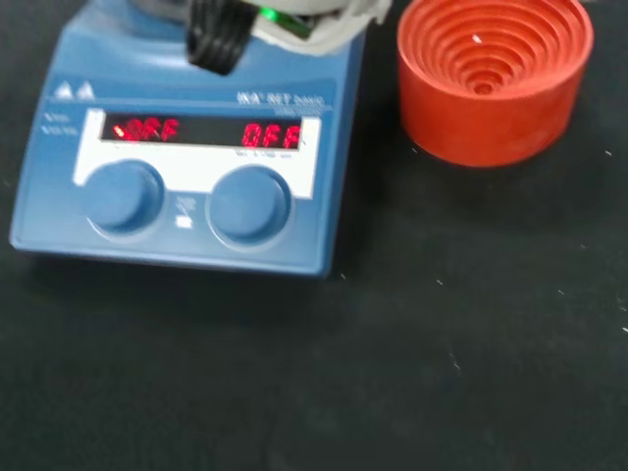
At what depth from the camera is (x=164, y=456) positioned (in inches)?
10.20

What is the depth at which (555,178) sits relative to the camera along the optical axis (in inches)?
12.06

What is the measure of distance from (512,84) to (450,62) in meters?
0.035

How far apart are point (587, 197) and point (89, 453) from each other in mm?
261

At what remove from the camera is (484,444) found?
0.802ft

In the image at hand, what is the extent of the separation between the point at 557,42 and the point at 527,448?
0.634 ft

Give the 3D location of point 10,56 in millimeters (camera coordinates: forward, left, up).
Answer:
(420, 213, 125)

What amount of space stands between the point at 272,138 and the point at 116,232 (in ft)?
0.274

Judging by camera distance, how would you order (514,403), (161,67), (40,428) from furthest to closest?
(161,67)
(40,428)
(514,403)

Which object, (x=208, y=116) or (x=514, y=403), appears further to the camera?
(x=208, y=116)

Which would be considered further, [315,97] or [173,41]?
[173,41]

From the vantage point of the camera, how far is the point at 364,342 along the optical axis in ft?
0.899

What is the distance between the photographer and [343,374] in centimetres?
26.8

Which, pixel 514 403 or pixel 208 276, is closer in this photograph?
pixel 514 403

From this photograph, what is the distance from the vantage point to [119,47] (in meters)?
0.309

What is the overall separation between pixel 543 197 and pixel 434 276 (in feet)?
0.230

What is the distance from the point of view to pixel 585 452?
0.238 m

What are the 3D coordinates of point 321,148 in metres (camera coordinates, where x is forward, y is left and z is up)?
(0.272, -0.002, 0.040)

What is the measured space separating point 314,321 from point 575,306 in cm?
11.8

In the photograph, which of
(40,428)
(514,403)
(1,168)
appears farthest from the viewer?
(1,168)

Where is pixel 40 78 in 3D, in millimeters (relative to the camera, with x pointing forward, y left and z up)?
(402, 183, 105)

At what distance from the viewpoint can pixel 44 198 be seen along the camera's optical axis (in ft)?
0.964

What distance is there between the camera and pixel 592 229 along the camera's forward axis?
28.9 centimetres
